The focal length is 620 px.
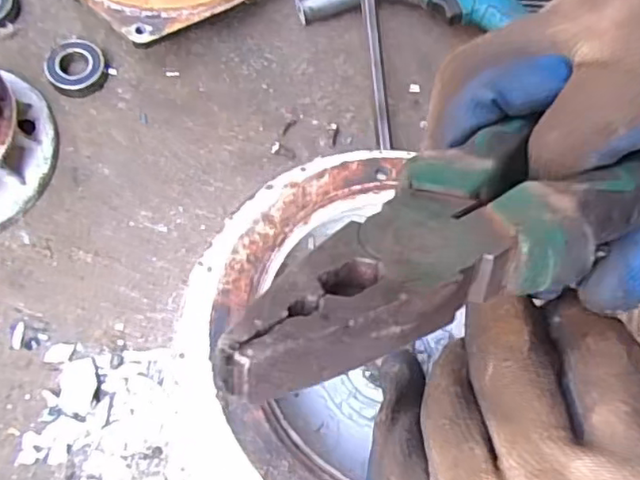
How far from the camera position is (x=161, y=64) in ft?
1.879

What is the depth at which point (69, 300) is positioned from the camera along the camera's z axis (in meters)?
0.492

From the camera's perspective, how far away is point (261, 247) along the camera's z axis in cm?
22.0

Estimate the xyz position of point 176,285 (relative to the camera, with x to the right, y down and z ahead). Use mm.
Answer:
(-116, 37, 503)

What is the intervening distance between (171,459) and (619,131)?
159 millimetres

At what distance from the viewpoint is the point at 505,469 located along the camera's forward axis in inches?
6.50

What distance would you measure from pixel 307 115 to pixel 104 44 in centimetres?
19.8

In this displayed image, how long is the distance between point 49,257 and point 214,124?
178 mm

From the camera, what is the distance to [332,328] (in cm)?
10.7

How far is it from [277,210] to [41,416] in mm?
329

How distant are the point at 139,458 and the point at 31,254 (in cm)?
18.4

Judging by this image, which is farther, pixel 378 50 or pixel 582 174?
pixel 378 50

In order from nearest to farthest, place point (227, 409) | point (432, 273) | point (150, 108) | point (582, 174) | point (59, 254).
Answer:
1. point (432, 273)
2. point (582, 174)
3. point (227, 409)
4. point (59, 254)
5. point (150, 108)

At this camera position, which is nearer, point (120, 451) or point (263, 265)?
point (263, 265)

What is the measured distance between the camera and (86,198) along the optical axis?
52.5cm

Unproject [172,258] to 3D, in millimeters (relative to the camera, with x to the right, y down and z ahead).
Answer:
(-121, 15, 511)

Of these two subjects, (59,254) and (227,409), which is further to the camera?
(59,254)

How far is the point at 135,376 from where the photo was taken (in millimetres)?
471

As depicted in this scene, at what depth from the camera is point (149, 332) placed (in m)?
0.488

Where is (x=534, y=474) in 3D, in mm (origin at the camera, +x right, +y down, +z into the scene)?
(55, 60, 159)

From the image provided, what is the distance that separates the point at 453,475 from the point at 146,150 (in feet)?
1.450

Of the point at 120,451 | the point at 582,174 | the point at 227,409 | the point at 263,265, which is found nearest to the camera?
the point at 582,174

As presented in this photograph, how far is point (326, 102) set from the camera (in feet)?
1.884
